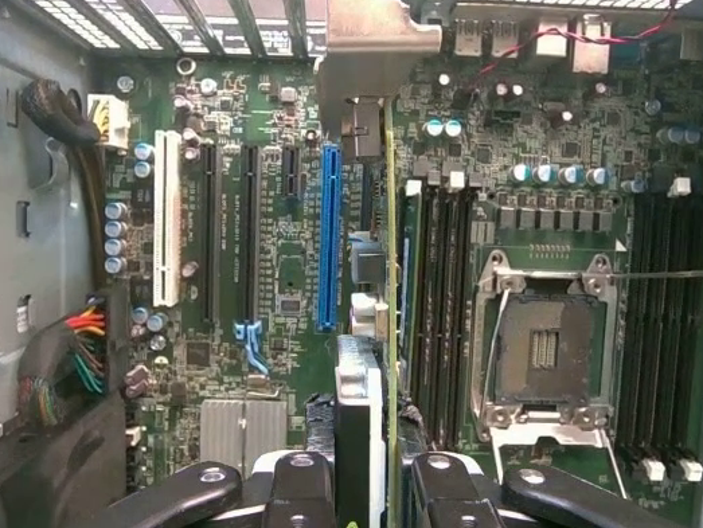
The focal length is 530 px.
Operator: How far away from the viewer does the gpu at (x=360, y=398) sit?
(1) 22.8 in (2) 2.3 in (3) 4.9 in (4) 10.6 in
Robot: 3
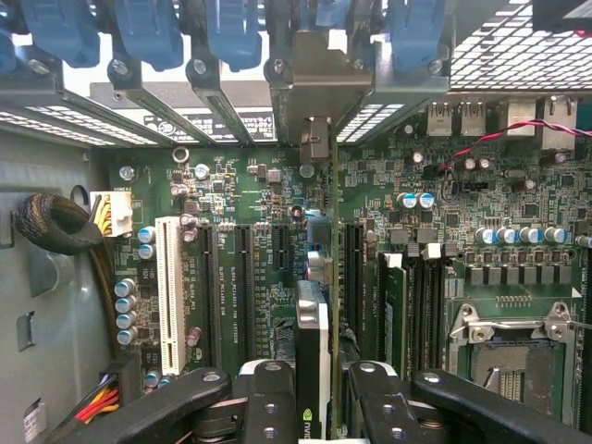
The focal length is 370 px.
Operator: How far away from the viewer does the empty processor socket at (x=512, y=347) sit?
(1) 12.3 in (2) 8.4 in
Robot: 2
